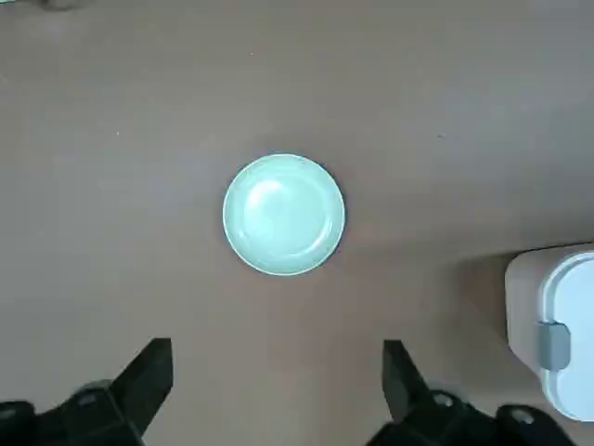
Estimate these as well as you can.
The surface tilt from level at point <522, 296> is 80 degrees.
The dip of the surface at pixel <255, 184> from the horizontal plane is 10 degrees.
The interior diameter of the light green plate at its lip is 7.1 inches.
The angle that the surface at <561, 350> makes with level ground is 1 degree.
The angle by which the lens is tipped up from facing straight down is 6 degrees.
